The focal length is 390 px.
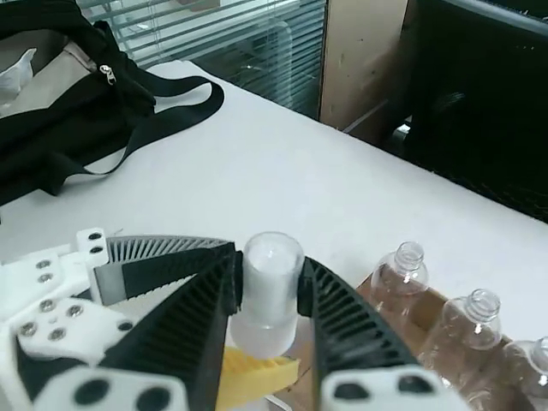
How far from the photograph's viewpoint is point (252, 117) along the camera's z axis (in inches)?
24.58

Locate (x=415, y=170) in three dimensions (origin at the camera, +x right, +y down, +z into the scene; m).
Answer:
(0.184, -0.048, 0.529)

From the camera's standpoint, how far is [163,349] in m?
0.086

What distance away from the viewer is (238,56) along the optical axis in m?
1.028

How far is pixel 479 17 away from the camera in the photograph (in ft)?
1.498

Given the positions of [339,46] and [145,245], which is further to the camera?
[339,46]

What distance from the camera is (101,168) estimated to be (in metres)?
0.517

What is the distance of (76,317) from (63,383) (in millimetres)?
76

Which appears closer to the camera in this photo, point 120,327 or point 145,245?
point 120,327

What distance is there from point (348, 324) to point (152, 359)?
0.048 meters

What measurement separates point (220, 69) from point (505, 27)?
71.2 cm

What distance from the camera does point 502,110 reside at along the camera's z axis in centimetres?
54.2

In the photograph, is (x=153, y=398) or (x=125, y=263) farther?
(x=125, y=263)

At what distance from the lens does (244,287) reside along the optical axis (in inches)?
5.22

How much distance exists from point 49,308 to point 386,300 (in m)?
0.240

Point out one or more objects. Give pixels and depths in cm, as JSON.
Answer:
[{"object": "black bag", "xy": [60, 128], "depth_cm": 48.3}]

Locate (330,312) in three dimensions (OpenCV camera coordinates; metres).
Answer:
(0.013, 0.029, 0.106)

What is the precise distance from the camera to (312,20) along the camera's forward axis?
1.173m
